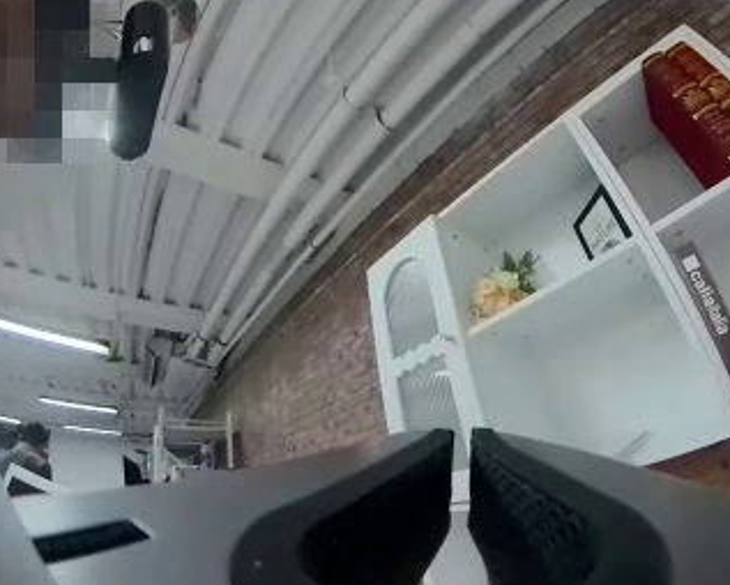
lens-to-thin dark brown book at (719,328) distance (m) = 0.30
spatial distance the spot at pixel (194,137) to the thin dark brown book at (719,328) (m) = 2.09
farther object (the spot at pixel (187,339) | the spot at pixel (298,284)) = spot at pixel (187,339)
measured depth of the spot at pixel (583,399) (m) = 0.66
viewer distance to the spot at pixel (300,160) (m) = 1.45
